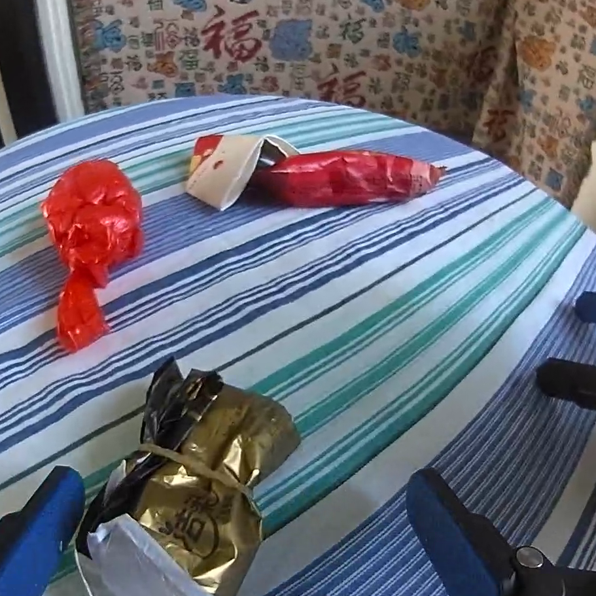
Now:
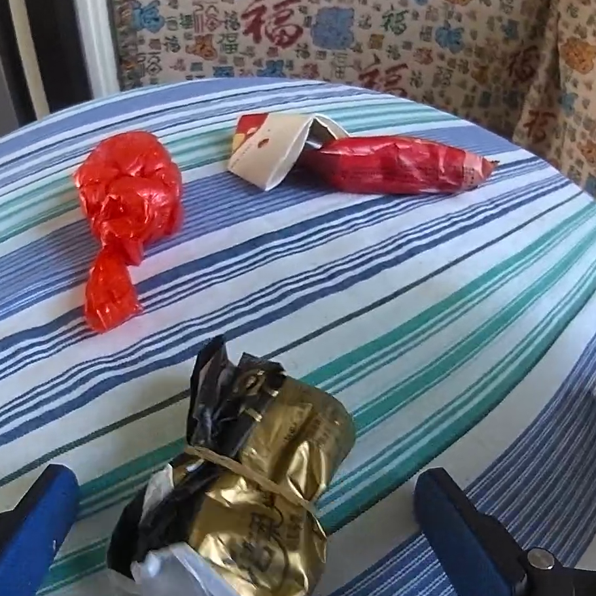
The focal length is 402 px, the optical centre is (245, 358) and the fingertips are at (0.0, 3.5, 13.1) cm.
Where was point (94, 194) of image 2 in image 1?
[61, 223]
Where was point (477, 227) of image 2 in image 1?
[426, 231]
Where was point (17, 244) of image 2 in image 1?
out of view
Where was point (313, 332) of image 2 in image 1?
[265, 341]
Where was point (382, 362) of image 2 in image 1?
[331, 365]
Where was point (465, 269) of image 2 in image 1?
[412, 273]
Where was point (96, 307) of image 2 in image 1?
[67, 329]
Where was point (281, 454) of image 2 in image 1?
[220, 447]
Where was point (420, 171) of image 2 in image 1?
[369, 182]
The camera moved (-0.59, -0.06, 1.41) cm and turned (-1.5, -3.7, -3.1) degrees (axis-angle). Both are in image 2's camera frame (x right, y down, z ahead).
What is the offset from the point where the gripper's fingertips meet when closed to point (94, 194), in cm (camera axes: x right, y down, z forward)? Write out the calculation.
In image 1: (61, 223)
Lens distortion: large, but it mostly cancels out here
Without the rotation = (61, 223) rotated by (1.5, 3.7, 3.1) degrees = (98, 206)
Shift in y = 206 - 194 = 12 px
Pixels from centre = 206 - 358 = -152 px
Depth = (focal length · move down - pixels from centre · move ahead) / shift = (402 · (-0.06) - (-152) · 1.41) / 12 = (-24.12 - (-214.32)) / 12 = 190.2 / 12 = 15.8 cm
Right of the camera ≈ -6.6 cm
Down from the camera ≈ -7.2 cm
From the fingertips = (right, down, depth) - fingertips = (-6.6, -7.2, 15.8) - (0.0, 3.5, 13.1) = (-6.6, -10.7, 2.7) cm
Would the fingertips close on that exact spot? no
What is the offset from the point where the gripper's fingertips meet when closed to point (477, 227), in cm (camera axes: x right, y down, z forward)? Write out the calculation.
In image 1: (426, 231)
Lens distortion: too large to triangulate
Depth by eye ≈ 19.3 cm
Right of the camera ≈ 13.3 cm
Down from the camera ≈ -7.5 cm
From the fingertips = (right, down, depth) - fingertips = (13.3, -7.5, 19.3) - (0.0, 3.5, 13.1) = (13.3, -11.0, 6.2) cm
Would the fingertips close on that exact spot? no
